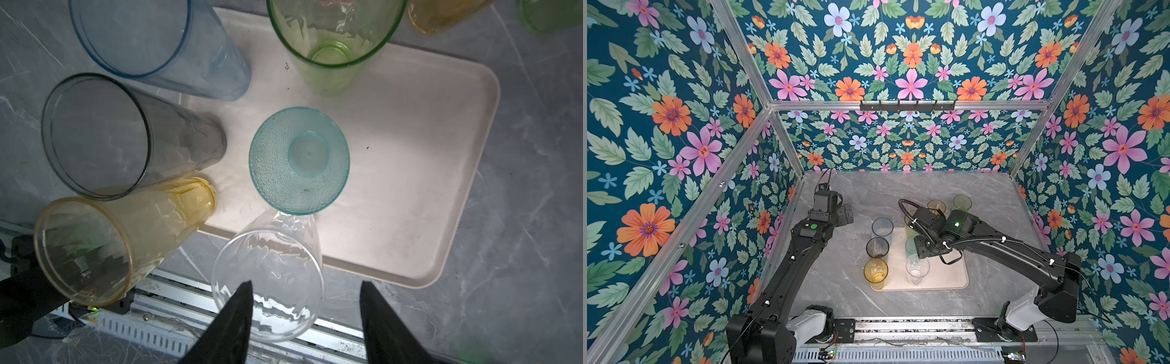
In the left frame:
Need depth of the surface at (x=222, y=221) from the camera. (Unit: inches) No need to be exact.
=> 12 inches, roughly.
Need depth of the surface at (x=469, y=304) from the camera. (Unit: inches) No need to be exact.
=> 11 inches, roughly.
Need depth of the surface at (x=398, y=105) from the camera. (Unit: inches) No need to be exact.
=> 10 inches, roughly.
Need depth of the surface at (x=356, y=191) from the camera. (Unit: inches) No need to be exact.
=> 11 inches, roughly.
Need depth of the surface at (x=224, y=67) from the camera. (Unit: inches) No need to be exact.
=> 8 inches, roughly.
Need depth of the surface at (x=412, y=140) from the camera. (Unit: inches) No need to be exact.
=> 10 inches, roughly.
